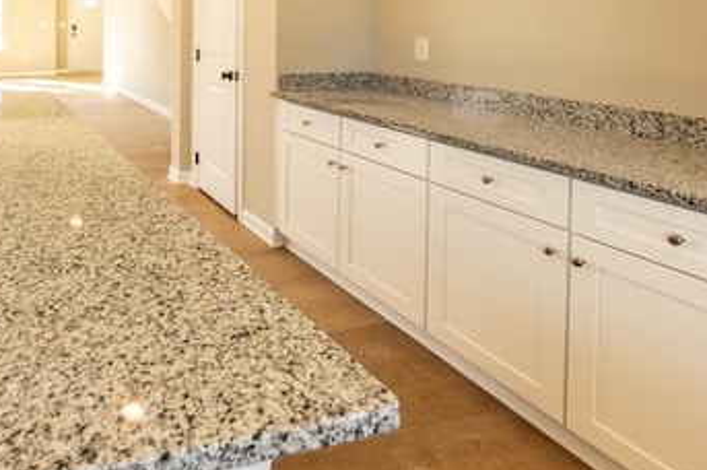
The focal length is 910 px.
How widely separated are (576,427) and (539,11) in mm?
1690

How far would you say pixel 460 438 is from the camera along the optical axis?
8.78 ft

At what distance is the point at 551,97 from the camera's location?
340cm

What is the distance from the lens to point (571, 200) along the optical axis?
238 centimetres

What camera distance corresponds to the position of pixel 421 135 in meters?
3.14

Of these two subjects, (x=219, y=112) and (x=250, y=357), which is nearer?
(x=250, y=357)

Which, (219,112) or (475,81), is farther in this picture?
(219,112)

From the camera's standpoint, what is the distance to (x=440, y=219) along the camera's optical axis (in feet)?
10.1

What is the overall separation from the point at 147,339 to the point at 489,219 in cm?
194

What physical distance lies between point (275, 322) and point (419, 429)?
1810mm

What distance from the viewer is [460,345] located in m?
3.00

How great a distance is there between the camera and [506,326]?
107 inches

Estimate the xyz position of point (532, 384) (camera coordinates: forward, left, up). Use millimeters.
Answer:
(2608, -509, -425)

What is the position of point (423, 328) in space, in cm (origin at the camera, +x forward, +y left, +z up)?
(329, -25, -34)

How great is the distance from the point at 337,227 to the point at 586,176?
182 centimetres

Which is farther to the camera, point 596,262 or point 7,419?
point 596,262

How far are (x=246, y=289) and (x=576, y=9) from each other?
2470mm

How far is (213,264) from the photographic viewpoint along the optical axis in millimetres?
1226

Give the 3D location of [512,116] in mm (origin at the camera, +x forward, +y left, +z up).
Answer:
(3560, -618, 462)

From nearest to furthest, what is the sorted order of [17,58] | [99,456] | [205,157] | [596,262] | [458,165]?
[99,456]
[596,262]
[458,165]
[205,157]
[17,58]

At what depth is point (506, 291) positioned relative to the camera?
8.90 feet

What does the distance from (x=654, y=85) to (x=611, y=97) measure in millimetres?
209

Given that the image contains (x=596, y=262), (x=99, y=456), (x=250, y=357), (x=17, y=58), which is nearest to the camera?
(x=99, y=456)
